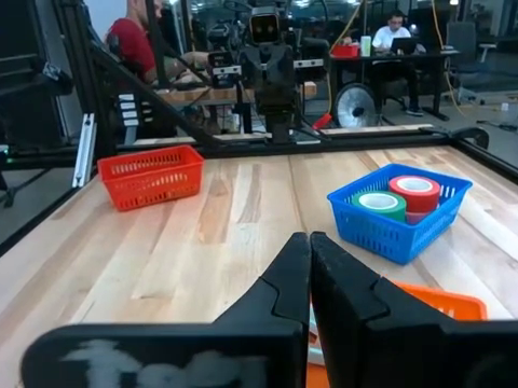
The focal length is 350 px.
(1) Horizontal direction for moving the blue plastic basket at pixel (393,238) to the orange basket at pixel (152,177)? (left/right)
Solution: left
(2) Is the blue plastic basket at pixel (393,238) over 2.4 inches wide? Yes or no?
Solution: Yes
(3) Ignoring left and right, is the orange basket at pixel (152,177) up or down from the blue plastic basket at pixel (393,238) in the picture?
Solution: up
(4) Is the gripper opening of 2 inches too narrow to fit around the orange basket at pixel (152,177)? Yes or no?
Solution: Yes
